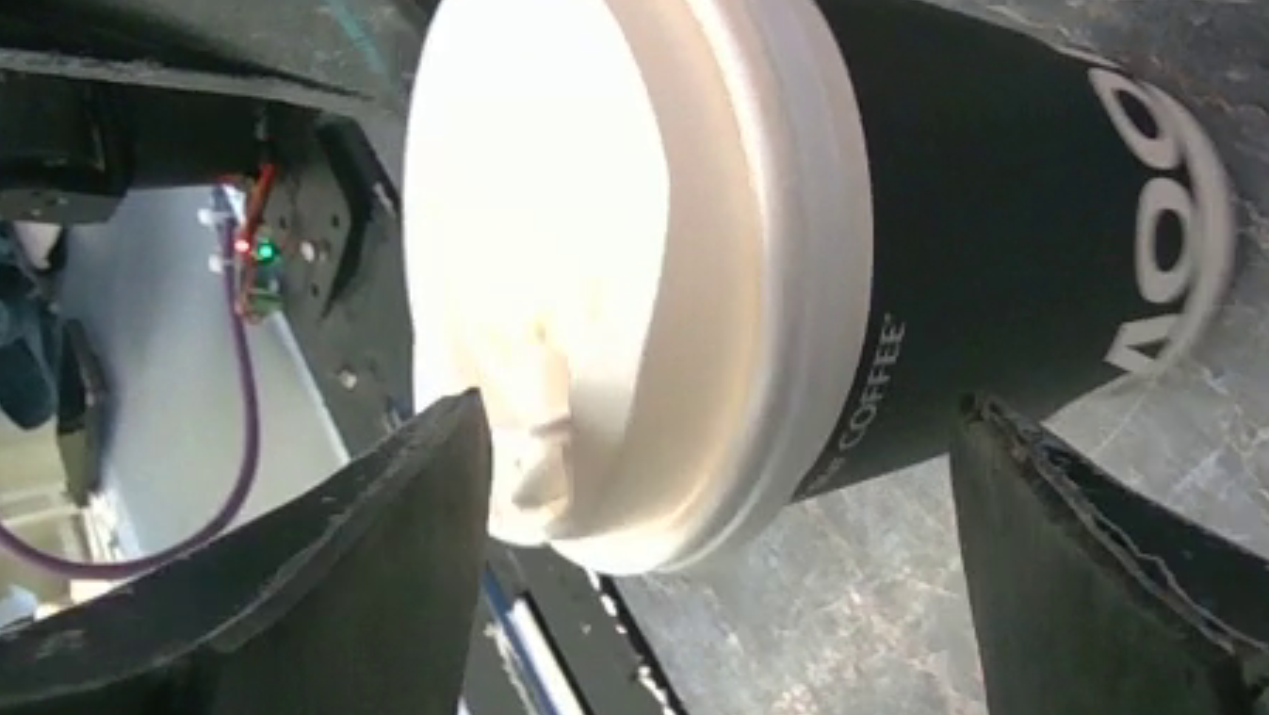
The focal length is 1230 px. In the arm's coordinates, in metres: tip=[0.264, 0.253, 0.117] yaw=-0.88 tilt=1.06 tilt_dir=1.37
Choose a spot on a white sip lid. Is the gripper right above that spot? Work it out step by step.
White sip lid: pixel (634, 128)
Going straight down, the gripper lands at: (718, 418)
Error right in the picture ~ -0.001 m
Error up in the picture ~ 0.035 m
Picture right, in the arm's axes = (cos(yaw), sin(yaw)) = (cos(-0.88), sin(-0.88)) = (0.637, -0.771)
Picture up, in the arm's axes = (-sin(yaw), cos(yaw)) = (0.771, 0.637)
Move = error right * picture right + error up * picture up = -0.001 * (0.637, -0.771) + 0.035 * (0.771, 0.637) = (0.026, 0.023) m
Target = tip + move = (0.264, 0.253) + (0.026, 0.023) = (0.290, 0.276) m
Length of the move = sqrt(0.026**2 + 0.023**2) = 0.035 m
Lined up (within 0.02 m)? 0.035 >= 0.02, so no
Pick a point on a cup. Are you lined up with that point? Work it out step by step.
Cup: pixel (801, 207)
Going straight down, the gripper lands at: (718, 418)
Error right in the picture ~ 0.014 m
Error up in the picture ~ 0.026 m
Picture right, in the arm's axes = (cos(yaw), sin(yaw)) = (cos(-0.88), sin(-0.88)) = (0.637, -0.771)
Picture up, in the arm's axes = (-sin(yaw), cos(yaw)) = (0.771, 0.637)
Move = error right * picture right + error up * picture up = 0.014 * (0.637, -0.771) + 0.026 * (0.771, 0.637) = (0.029, 0.006) m
Target = tip + move = (0.264, 0.253) + (0.029, 0.006) = (0.293, 0.259) m
Length of the move = sqrt(0.029**2 + 0.006**2) = 0.030 m
Lined up (within 0.02 m)? 0.030 >= 0.02, so no
